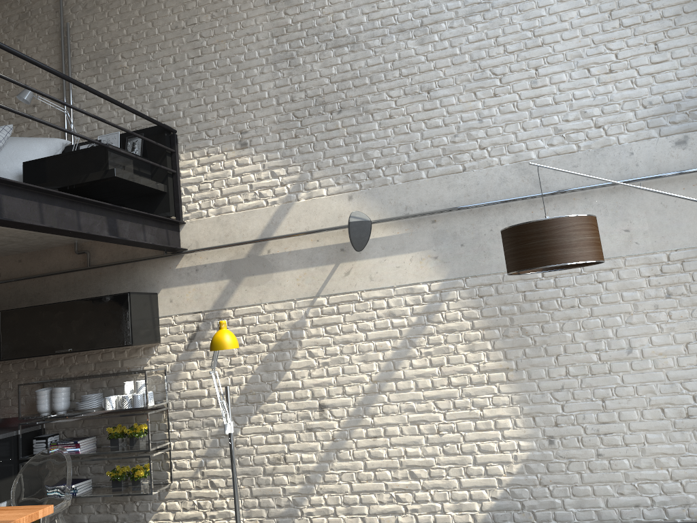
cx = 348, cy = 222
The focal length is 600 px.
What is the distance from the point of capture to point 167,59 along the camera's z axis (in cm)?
544

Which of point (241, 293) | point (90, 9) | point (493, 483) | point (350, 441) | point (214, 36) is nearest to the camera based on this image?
point (493, 483)

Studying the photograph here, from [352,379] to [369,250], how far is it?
39.1 inches

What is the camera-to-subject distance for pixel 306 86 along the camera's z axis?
16.5ft

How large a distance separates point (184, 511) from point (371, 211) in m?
2.83

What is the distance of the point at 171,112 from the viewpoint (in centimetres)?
537

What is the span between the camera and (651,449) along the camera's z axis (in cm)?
395

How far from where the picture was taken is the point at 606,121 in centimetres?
431

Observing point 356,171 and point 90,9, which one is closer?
point 356,171

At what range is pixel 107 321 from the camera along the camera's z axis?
4812 mm

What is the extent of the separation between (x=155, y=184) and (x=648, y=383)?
3971mm

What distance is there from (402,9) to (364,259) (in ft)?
6.69

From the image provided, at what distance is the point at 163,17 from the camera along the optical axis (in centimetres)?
552

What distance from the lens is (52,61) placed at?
582cm

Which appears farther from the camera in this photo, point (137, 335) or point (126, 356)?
point (126, 356)

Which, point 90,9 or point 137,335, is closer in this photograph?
point 137,335

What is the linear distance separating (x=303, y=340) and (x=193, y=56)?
269 cm

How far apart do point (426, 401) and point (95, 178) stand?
2.97 meters

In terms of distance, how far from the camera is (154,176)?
5.19 m

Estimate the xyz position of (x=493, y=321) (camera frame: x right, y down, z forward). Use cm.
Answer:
(105, 72, 434)

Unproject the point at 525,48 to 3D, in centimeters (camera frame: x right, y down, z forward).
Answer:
(134, -132, 455)

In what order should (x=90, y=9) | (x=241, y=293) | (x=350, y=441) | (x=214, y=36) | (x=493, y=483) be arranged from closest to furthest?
(x=493, y=483), (x=350, y=441), (x=241, y=293), (x=214, y=36), (x=90, y=9)

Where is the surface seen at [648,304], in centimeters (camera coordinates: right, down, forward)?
(203, 55, 408)
